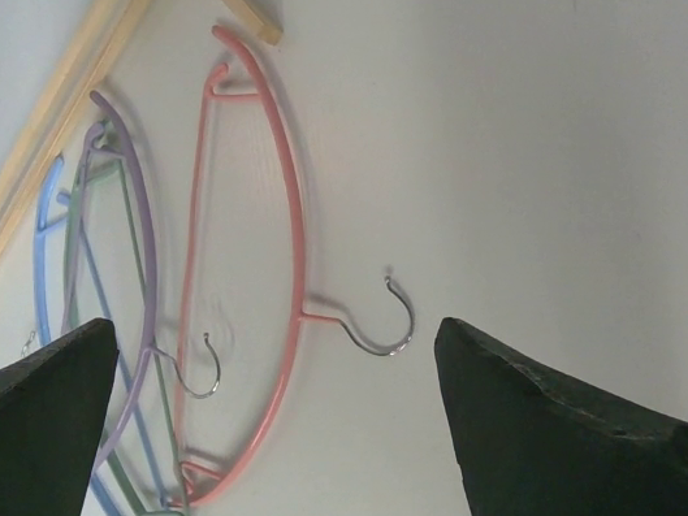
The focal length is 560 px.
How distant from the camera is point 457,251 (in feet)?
1.203

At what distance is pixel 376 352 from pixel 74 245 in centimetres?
32.9

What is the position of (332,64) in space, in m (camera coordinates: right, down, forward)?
(-0.009, -0.136, 0.395)

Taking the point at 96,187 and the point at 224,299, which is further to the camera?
the point at 96,187

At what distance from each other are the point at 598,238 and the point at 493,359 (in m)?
0.246

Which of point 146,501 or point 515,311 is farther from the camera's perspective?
point 146,501

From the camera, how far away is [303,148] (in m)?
0.410

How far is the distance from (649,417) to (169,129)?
44.5 centimetres

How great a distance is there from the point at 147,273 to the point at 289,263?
14.9 cm

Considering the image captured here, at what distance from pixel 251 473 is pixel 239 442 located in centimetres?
2.7

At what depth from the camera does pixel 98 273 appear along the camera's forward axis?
518 mm

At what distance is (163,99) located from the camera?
0.467 meters

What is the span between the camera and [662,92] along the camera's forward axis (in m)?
0.314

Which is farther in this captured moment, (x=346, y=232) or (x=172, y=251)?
(x=172, y=251)

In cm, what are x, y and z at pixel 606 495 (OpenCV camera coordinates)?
(3.4, 3.1, 7.6)

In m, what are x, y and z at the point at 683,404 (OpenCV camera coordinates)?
(0.181, 0.079, 0.319)

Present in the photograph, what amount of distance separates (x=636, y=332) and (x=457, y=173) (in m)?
0.135

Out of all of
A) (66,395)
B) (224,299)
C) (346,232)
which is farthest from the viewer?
(224,299)

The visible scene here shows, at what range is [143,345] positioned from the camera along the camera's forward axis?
0.488 m

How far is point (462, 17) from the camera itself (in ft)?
1.166

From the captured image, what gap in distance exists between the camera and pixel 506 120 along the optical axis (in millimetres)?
348

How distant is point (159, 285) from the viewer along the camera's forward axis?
483 mm

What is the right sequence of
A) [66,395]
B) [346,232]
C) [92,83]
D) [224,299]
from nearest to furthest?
[66,395]
[346,232]
[224,299]
[92,83]
